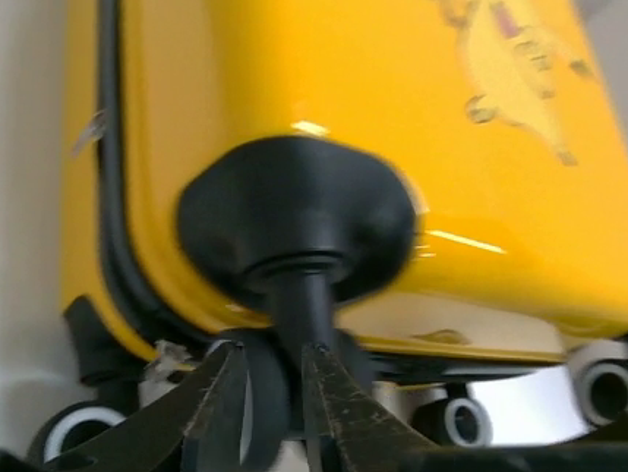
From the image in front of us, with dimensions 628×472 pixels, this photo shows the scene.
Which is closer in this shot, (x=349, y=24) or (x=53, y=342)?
(x=349, y=24)

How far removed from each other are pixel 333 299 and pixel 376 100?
0.087 metres

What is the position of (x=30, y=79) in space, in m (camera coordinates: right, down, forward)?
(-0.204, -0.112, 0.414)

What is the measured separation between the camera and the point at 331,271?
20.7 centimetres

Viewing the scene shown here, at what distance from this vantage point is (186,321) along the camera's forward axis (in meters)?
0.234

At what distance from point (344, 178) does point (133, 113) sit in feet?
0.363

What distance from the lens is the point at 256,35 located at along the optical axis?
0.220 metres

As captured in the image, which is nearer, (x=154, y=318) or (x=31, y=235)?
(x=154, y=318)

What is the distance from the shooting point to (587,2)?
83.7 cm

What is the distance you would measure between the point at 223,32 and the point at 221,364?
0.150 metres

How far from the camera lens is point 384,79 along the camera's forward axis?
252 millimetres

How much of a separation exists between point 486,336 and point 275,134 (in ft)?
0.661

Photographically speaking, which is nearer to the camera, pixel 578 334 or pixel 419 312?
pixel 419 312

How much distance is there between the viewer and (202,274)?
21.7cm

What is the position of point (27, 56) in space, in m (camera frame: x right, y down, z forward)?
(-0.209, -0.130, 0.421)

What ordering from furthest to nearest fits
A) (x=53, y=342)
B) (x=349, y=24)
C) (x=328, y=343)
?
(x=53, y=342), (x=349, y=24), (x=328, y=343)

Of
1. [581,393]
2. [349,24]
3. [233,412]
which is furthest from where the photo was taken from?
[581,393]

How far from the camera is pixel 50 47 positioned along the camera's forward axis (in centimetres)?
43.9

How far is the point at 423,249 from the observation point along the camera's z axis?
0.234 metres

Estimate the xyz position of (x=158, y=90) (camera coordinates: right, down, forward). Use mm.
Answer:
(-67, -62, 250)

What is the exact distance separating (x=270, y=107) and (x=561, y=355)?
12.76 inches

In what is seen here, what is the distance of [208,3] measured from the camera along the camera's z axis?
238 millimetres

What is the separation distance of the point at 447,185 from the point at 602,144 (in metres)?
0.231
